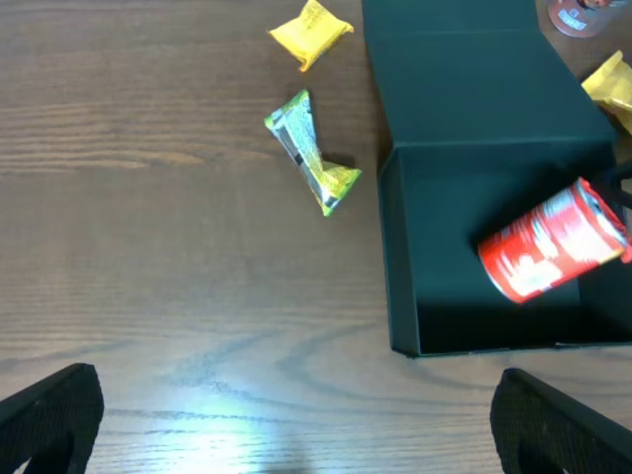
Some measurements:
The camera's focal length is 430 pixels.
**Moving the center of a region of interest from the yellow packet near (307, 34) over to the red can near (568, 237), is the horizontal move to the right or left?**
right

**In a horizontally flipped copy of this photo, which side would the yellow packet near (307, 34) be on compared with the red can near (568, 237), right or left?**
right

